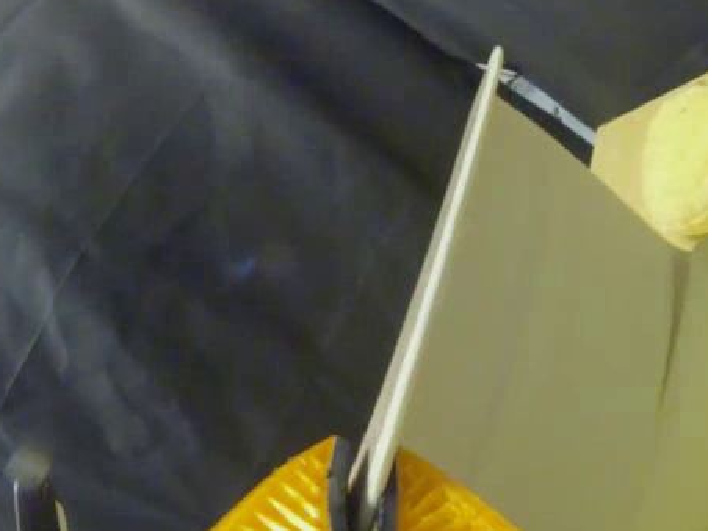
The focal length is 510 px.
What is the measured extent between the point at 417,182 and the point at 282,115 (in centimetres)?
24.1

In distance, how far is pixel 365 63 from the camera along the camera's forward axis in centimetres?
81.2

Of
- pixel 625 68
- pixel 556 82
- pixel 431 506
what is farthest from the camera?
pixel 556 82

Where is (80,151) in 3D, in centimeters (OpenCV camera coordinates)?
(-40.1, -18.7, 65.9)

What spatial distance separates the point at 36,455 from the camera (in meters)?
0.562

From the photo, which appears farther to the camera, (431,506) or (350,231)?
(350,231)

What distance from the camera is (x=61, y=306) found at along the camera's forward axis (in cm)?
61.5

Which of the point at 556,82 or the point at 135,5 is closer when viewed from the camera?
the point at 135,5

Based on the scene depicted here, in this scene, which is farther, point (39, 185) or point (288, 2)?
point (288, 2)

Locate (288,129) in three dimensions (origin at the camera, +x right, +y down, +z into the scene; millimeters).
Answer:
(-99, -235, 747)

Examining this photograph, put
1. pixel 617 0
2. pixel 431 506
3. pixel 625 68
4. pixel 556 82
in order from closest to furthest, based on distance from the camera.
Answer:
pixel 431 506 < pixel 617 0 < pixel 625 68 < pixel 556 82

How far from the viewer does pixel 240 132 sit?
0.727m

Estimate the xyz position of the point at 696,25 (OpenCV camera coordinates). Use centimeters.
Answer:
(53.8, -42.6, 58.9)

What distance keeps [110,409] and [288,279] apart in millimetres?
323

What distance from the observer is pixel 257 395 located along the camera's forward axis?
0.663 m

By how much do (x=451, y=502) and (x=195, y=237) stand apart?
63.2 centimetres

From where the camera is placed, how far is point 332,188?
29.51 inches

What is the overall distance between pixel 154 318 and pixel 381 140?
45.9 centimetres

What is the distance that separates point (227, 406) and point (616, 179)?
26.97 inches

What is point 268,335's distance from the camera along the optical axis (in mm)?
684

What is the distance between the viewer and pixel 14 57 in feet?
2.123

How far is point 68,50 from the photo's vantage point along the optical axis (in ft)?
2.217

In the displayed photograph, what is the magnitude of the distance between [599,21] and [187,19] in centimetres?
68.7
